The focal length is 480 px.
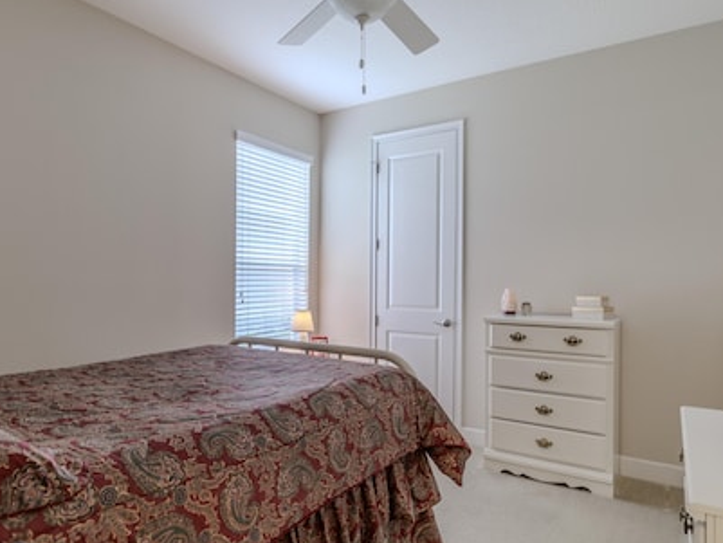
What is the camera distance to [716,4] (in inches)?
106

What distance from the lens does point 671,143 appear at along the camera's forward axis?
2989 millimetres

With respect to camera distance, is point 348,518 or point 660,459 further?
point 660,459

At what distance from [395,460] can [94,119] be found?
7.89 feet

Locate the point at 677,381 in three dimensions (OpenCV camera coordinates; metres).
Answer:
(1.89, 0.67, 2.93)

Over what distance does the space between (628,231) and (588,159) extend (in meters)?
0.54

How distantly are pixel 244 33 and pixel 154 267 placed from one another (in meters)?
1.54

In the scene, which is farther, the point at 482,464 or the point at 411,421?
the point at 482,464

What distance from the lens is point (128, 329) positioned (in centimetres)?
280

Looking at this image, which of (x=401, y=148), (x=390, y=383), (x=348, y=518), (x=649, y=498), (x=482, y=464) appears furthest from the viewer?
(x=401, y=148)

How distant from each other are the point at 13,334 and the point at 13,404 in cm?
91

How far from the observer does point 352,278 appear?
13.8ft

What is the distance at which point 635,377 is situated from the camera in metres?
3.05

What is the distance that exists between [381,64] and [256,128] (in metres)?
1.07

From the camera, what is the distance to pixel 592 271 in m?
3.20

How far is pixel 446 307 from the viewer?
376cm

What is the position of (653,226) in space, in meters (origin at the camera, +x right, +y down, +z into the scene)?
(1.79, -0.27, 3.03)

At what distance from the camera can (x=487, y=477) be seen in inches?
119

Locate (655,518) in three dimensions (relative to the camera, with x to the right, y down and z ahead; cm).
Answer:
(151, 128, 250)

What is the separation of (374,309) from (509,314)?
1224 millimetres

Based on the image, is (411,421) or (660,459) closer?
(411,421)

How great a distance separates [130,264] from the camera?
2834 mm

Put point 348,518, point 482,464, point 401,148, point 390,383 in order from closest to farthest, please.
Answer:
point 348,518, point 390,383, point 482,464, point 401,148
